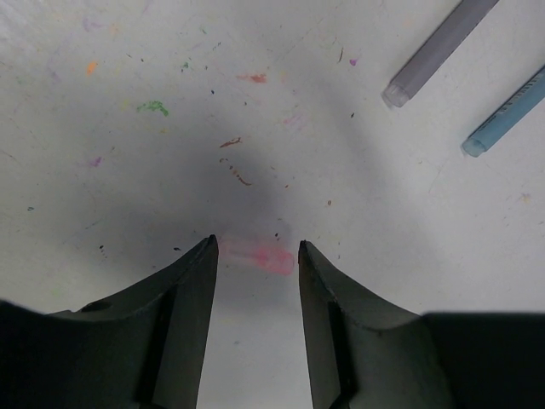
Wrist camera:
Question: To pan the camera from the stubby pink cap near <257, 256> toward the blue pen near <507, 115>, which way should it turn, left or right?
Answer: right

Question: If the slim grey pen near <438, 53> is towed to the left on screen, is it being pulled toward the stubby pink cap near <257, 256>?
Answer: yes

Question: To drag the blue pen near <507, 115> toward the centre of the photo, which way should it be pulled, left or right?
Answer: left

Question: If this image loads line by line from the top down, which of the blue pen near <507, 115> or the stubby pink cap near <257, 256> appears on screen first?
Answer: the blue pen

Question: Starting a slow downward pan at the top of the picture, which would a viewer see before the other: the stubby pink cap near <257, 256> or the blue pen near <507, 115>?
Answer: the blue pen

